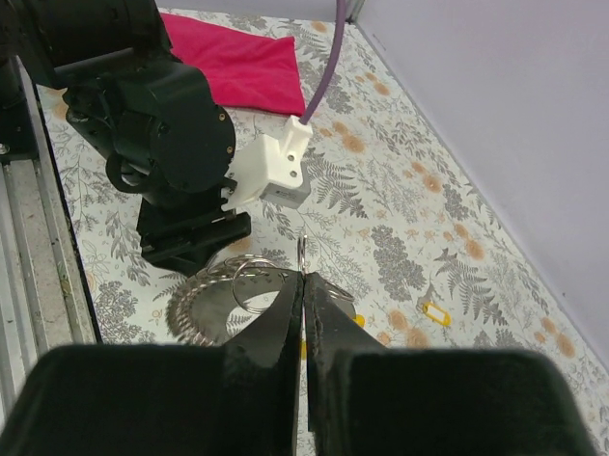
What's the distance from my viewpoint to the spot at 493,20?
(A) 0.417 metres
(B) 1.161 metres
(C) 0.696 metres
(C) 0.696 metres
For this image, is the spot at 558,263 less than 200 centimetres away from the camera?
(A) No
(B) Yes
(B) Yes
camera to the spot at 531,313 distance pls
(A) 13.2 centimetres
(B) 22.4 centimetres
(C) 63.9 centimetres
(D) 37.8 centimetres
(C) 63.9 centimetres
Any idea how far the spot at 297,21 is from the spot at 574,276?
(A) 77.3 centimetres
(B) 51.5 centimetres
(A) 77.3 centimetres
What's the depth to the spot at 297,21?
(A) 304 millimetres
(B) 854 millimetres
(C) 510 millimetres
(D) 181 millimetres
(B) 854 millimetres
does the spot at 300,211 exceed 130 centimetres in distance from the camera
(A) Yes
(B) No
(B) No
